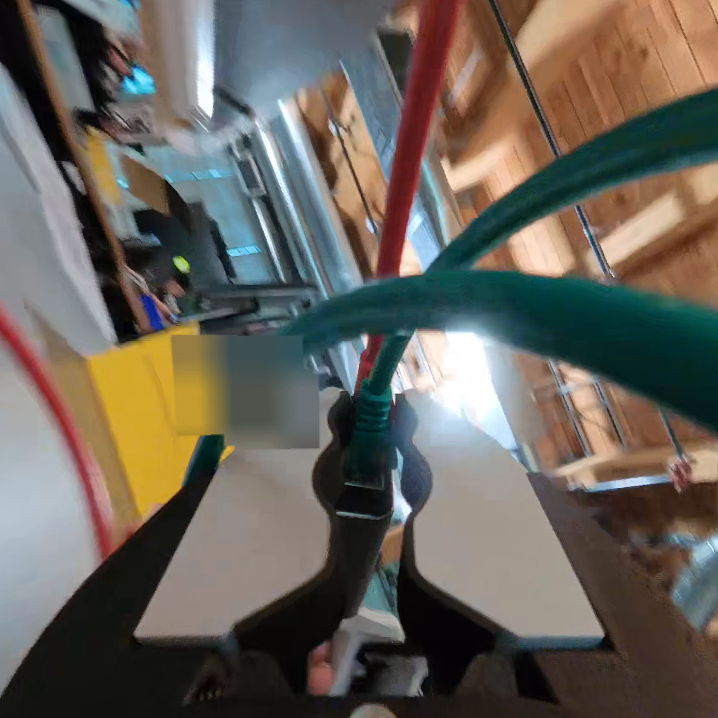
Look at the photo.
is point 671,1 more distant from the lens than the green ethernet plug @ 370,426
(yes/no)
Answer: yes
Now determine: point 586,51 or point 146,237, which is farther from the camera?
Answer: point 146,237
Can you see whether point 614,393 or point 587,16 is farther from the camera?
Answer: point 614,393
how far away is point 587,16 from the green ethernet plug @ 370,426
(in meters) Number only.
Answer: 3.37
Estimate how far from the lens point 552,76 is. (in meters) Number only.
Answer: 3.04
